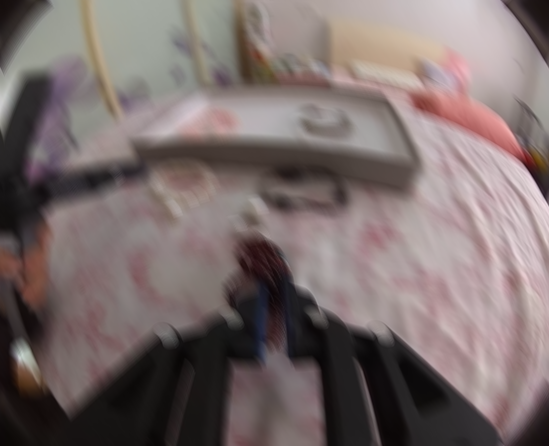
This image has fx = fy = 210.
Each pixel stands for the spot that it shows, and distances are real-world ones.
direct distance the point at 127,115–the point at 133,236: 506mm.
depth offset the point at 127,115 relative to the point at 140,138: 208mm.
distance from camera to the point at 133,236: 160mm.
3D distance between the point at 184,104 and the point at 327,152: 270mm.
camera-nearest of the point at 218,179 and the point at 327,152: The point at 327,152.
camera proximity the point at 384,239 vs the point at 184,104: The point at 384,239.
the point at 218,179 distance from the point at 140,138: 145mm.
